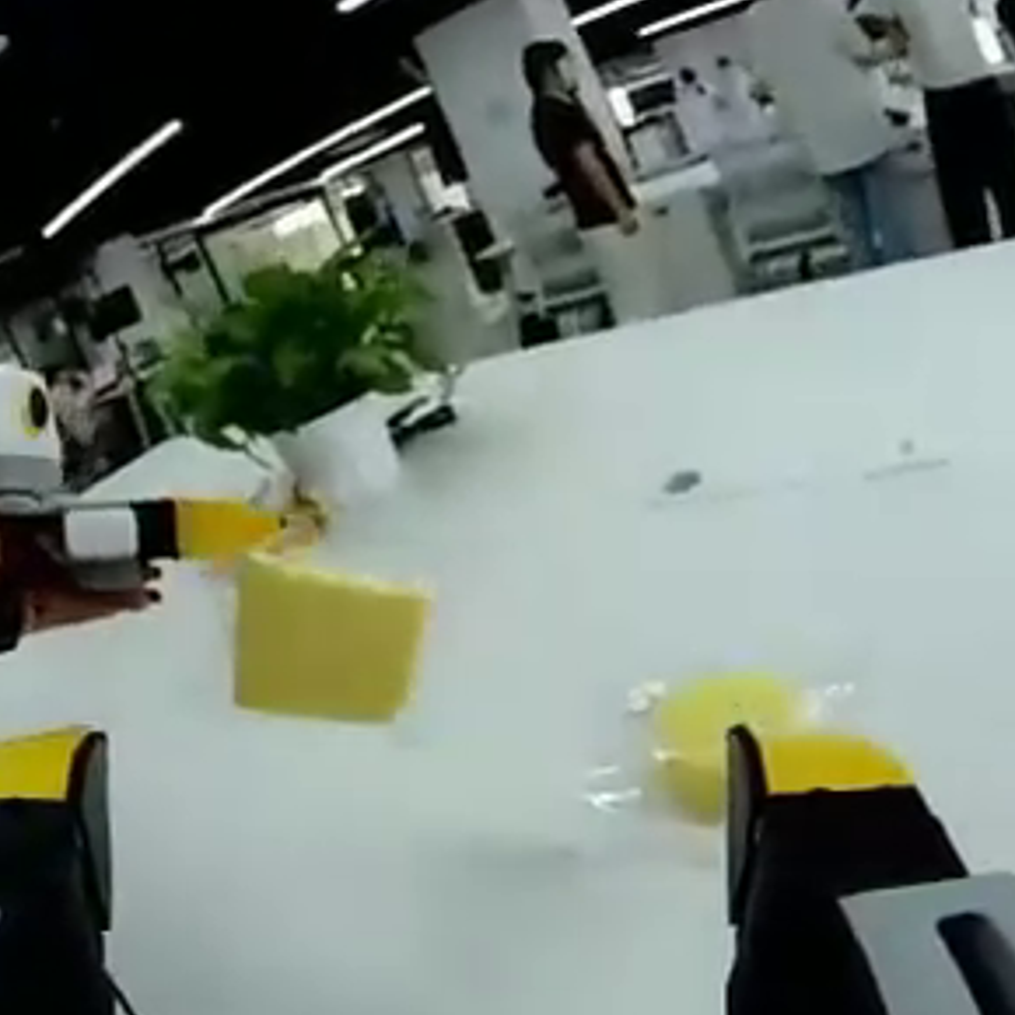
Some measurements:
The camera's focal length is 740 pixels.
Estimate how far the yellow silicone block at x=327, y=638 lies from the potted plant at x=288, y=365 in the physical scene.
Roughly 0.537 m.
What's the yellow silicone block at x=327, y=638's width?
My estimate is 0.081 m.
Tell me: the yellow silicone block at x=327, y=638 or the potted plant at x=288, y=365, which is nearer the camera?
Looks like the yellow silicone block.
